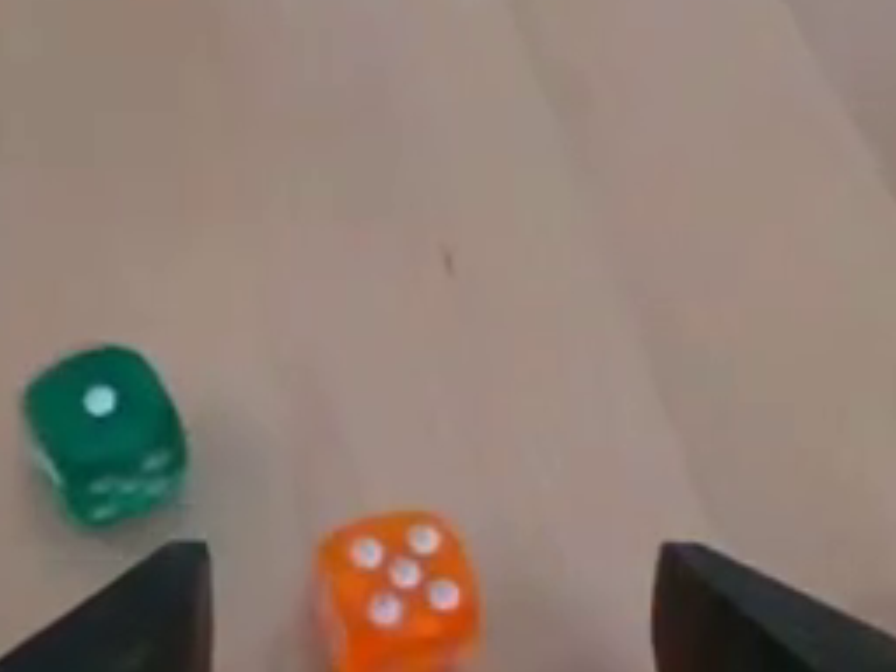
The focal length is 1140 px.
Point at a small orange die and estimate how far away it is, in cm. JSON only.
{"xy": [397, 586], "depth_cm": 11.7}
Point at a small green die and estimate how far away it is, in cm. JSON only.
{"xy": [103, 418], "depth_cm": 11.7}
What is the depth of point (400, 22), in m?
0.171
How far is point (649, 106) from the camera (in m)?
0.167
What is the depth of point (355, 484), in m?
0.129
